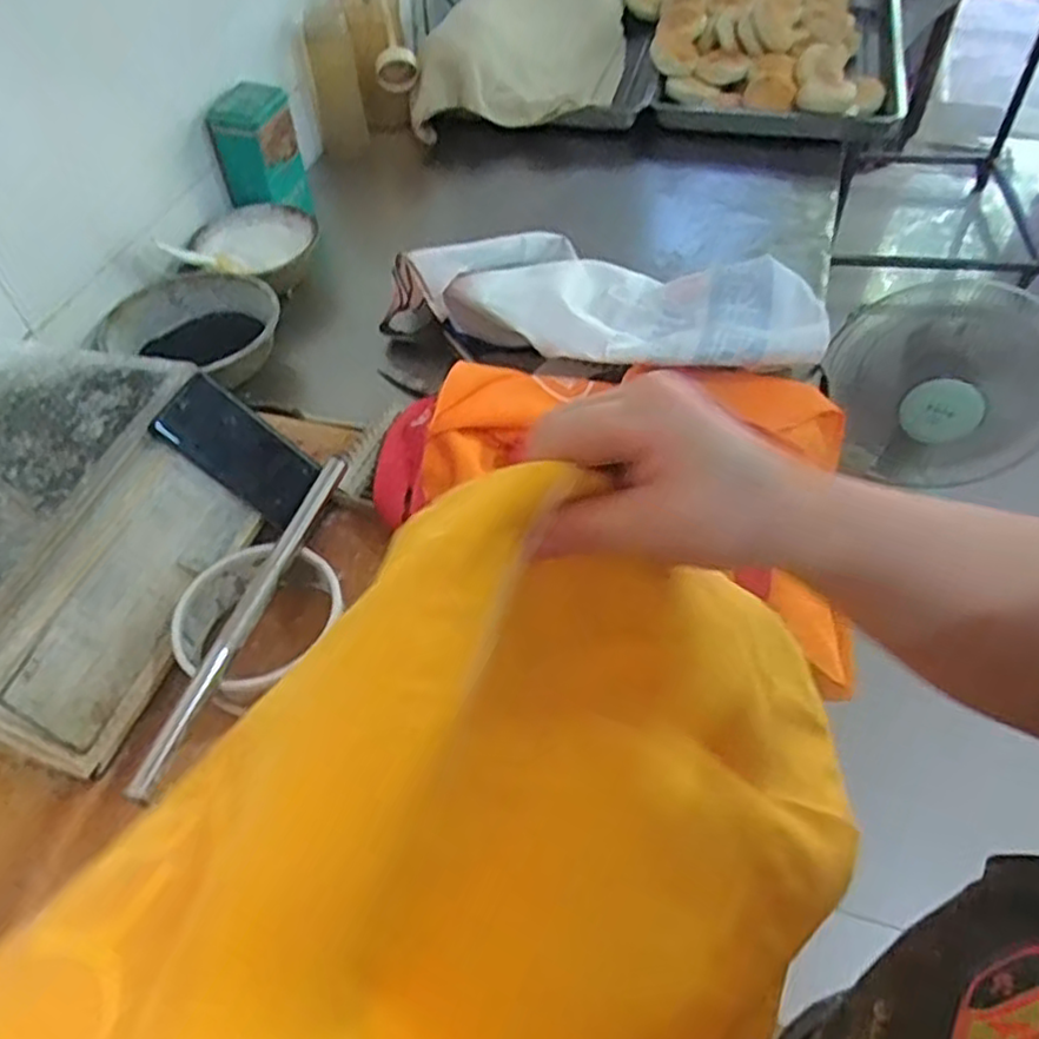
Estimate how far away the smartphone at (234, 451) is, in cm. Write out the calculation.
Edge pixels: (170, 400), (303, 500)
Physical size across the line of sight: about 14.5 cm
Apparent size = sqrt((303 - 170)^2 + (500 - 400)^2) = 166 px
Focal length: about 800 px
Distance = focal length * physical size / apparent size = 800 * 14.5 / 166 = 69.9 cm
